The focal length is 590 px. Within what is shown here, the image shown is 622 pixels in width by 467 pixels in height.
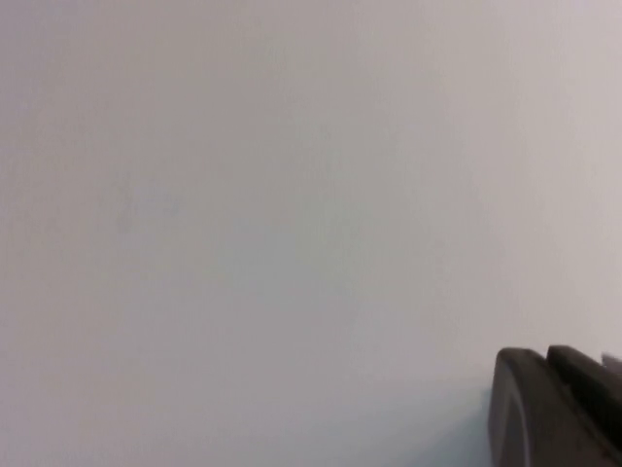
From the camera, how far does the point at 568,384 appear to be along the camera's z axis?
97mm

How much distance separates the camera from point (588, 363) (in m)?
0.104

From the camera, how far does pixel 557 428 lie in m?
0.083

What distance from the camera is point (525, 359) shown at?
106 millimetres

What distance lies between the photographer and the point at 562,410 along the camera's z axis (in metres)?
0.088

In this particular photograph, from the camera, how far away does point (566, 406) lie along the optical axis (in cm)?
8.9

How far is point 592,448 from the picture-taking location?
0.078 metres

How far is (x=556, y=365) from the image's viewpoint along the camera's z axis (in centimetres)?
10.4

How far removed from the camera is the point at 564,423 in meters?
0.084
